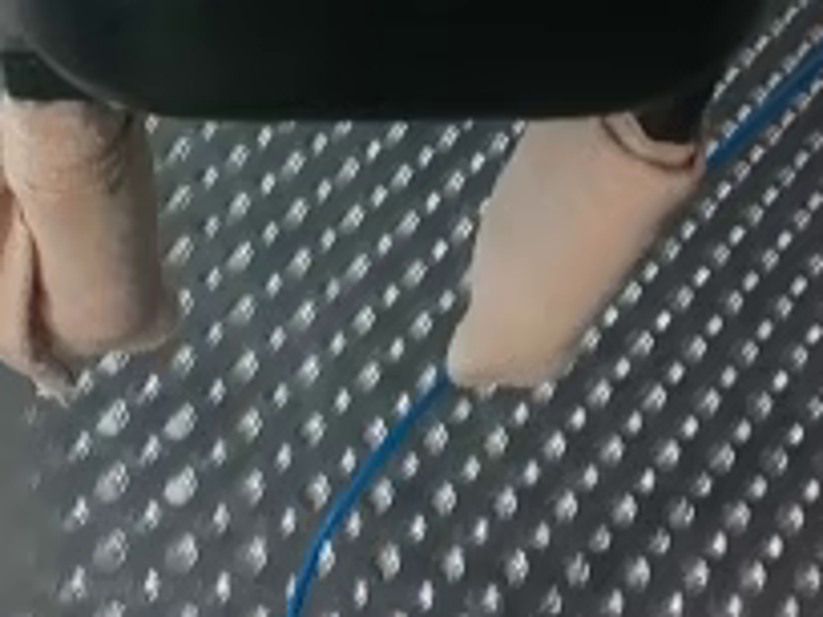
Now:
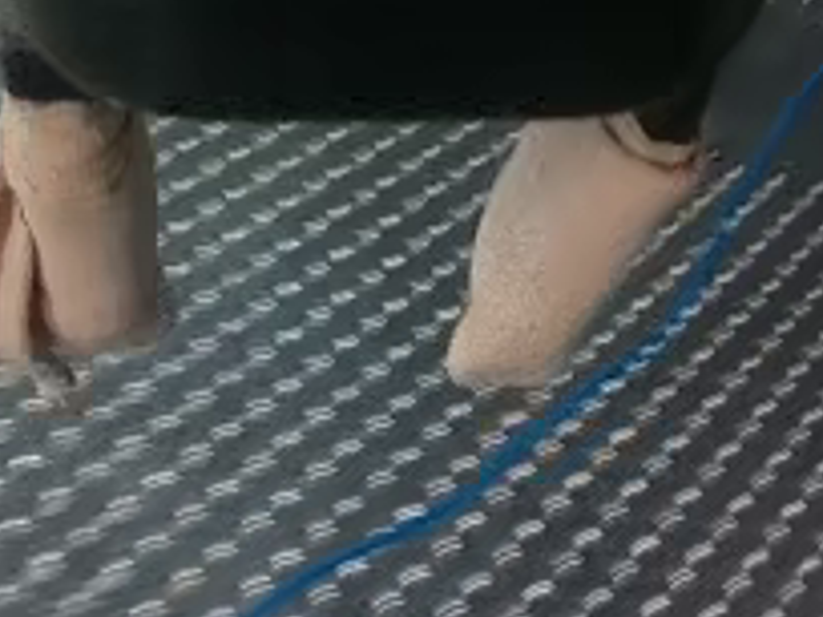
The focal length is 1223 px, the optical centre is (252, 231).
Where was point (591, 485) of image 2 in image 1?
[755, 212]
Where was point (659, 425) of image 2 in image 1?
[808, 161]
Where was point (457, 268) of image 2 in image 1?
hidden
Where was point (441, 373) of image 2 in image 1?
hidden
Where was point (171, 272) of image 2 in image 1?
hidden
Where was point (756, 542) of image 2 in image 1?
out of view
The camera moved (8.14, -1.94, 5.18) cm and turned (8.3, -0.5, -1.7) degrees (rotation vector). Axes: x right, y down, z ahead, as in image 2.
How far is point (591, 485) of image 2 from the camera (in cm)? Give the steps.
In image 1: (755, 212)
Lens distortion: small
Without the rotation = (755, 212) rotated by (-8.3, 0.5, 1.7) degrees = (770, 406)
Disparity in x = 770 - 591 = 179 px
Pixels from centre = 770 - 252 = 518 px
Depth = (focal length × move right - pixels from centre × move ahead) / disparity = (1223 × 8.14 - 518 × 5.18) / 179 = (9955.22 - 2683.24) / 179 = 7271.98 / 179 = 40.6 cm
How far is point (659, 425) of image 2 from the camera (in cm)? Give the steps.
In image 1: (808, 161)
Lens distortion: small
Without the rotation = (808, 161) rotated by (-8.3, 0.5, 1.7) degrees = (822, 355)
Disparity in x = 822 - 659 = 163 px
Pixels from centre = 822 - 252 = 570 px
Depth = (focal length × move right - pixels from centre × move ahead) / disparity = (1223 × 8.14 - 570 × 5.18) / 163 = (9955.22 - 2952.6) / 163 = 7002.62 / 163 = 43.0 cm
